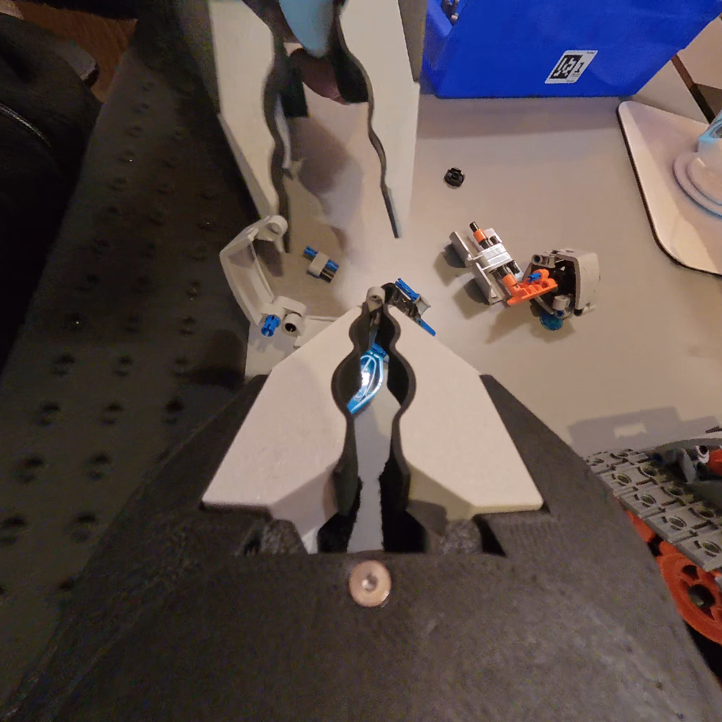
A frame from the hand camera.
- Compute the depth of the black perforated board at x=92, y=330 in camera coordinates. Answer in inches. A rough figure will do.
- Looks like 7 in.
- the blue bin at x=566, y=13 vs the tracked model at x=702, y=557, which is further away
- It's the blue bin.
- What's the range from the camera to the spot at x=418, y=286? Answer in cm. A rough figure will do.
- 23 cm, roughly.
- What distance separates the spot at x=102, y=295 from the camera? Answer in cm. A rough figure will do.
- The camera is 17 cm from the spot at x=102, y=295.
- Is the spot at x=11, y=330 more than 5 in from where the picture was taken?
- yes
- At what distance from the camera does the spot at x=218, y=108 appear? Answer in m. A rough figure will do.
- Around 0.15 m.
